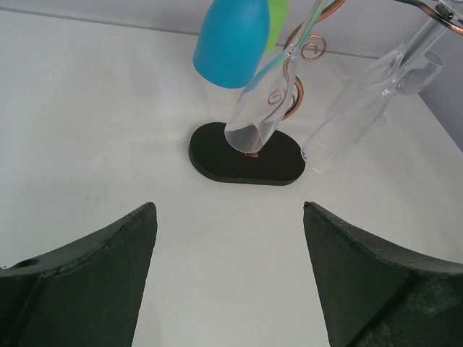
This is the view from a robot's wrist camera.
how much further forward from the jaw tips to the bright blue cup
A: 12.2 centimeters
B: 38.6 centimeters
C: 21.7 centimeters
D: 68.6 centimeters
C
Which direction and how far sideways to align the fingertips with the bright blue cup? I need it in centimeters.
right by 0.4 centimeters
